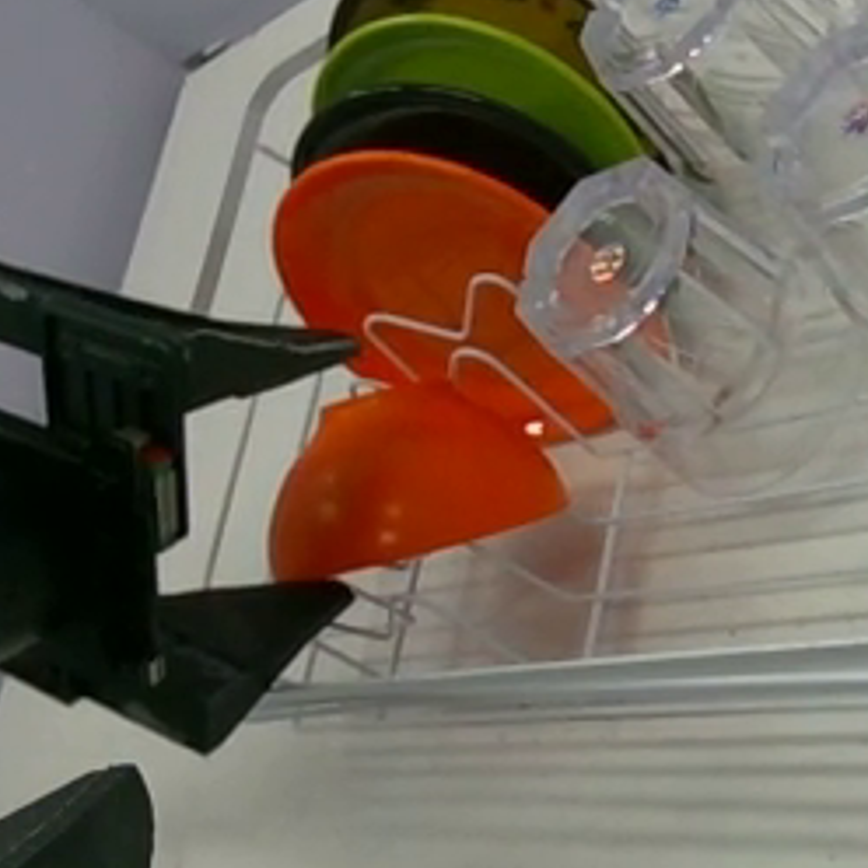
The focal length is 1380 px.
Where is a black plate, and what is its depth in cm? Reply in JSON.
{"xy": [439, 124], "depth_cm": 47.9}
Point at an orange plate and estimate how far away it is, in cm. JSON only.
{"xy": [383, 229], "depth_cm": 50.4}
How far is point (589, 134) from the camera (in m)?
0.489
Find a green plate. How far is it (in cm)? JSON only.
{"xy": [477, 57], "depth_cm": 48.1}
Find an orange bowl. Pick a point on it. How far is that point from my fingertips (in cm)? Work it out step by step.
Where the fingertips would meet: pixel (543, 769), depth ≈ 14.9 cm
Orange bowl: pixel (407, 474), depth ≈ 46.0 cm
Forward = object depth − fingertip depth = 46.0 − 14.9 = 31.1 cm
Right of the fingertips ≈ -4.8 cm
Down from the fingertips ≈ -6.1 cm
Straight-line distance = √(forward² + right² + down²) = √(31.1² + (-4.8)² + (-6.1)²) = 32.1 cm
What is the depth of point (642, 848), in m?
0.470
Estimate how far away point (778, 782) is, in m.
0.440
